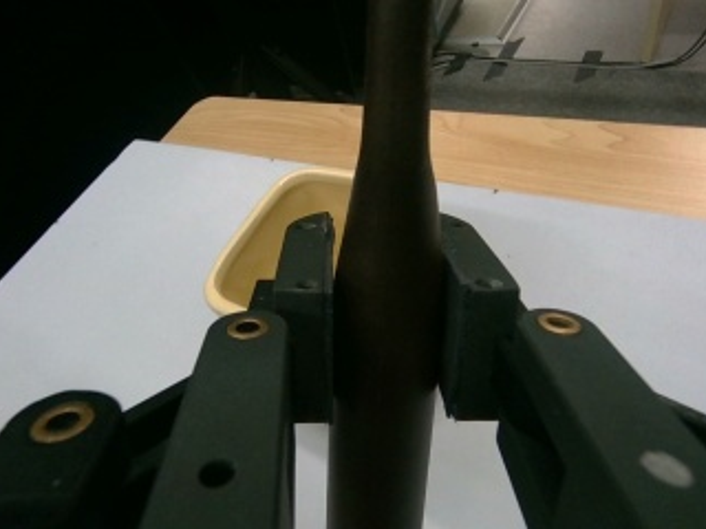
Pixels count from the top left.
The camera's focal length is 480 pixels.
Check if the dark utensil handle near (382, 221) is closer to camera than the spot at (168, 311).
yes
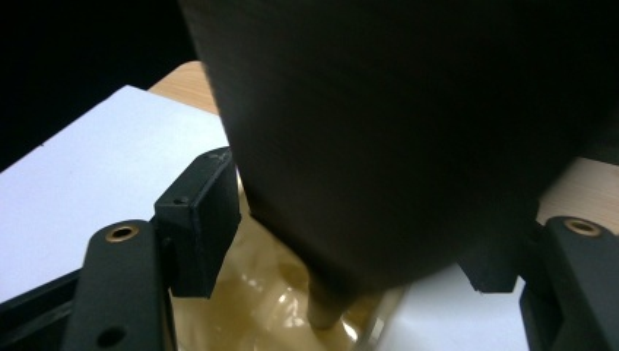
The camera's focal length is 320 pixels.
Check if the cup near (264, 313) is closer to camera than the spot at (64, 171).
yes
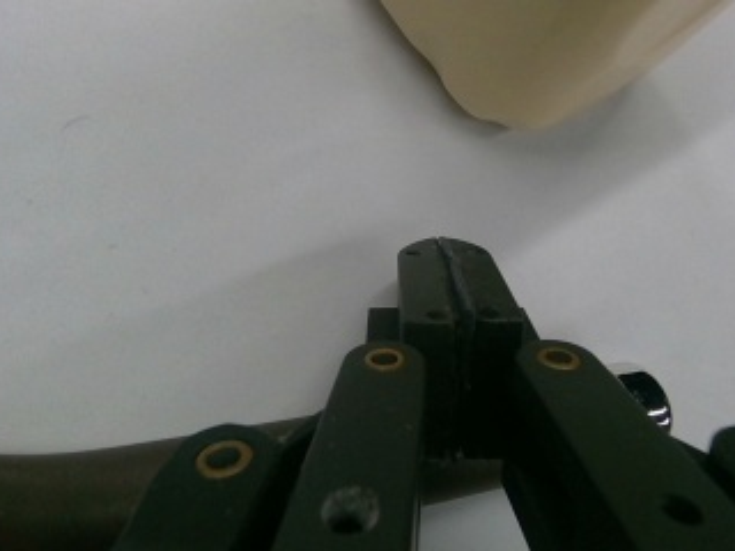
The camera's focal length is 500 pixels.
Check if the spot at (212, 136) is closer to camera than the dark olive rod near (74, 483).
no
